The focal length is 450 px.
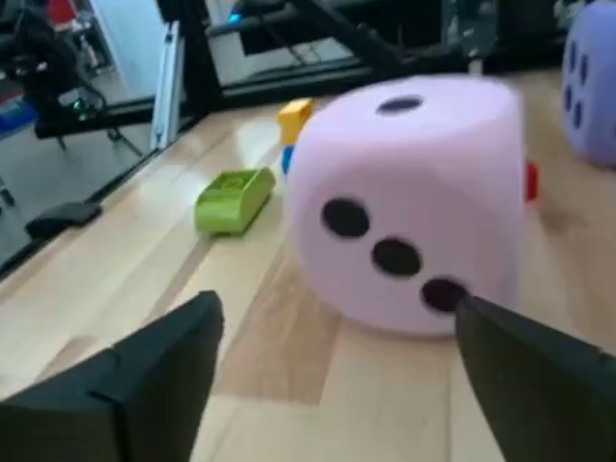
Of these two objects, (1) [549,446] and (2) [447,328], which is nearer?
(1) [549,446]

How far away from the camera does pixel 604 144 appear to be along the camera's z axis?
0.243 meters

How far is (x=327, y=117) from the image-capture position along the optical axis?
0.163 meters

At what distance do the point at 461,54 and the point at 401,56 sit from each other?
2.44 inches

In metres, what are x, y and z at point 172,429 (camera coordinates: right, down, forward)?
(-0.024, 0.035, 0.077)

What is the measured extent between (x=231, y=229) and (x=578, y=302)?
0.588ft

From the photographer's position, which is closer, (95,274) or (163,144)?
(95,274)

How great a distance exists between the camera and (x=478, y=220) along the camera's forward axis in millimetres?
139

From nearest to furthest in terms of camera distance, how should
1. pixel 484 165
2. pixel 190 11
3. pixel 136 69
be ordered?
pixel 484 165 < pixel 190 11 < pixel 136 69

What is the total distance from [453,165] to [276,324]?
10.4cm

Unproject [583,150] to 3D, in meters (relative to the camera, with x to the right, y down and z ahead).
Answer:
(0.156, -0.046, 0.256)

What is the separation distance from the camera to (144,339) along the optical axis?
0.078m

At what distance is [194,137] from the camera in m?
0.475

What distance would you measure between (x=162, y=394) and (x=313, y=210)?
0.092 m

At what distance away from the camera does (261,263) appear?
0.788 feet

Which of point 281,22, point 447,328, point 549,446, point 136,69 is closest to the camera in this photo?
point 549,446

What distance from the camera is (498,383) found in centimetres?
8.9

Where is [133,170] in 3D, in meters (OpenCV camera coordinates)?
(-0.167, -0.058, 0.424)

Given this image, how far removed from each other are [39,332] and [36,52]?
0.505 metres

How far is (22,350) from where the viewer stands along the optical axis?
0.216 m

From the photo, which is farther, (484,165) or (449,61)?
(449,61)

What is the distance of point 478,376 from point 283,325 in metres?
0.109

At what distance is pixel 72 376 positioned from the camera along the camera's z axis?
0.064m
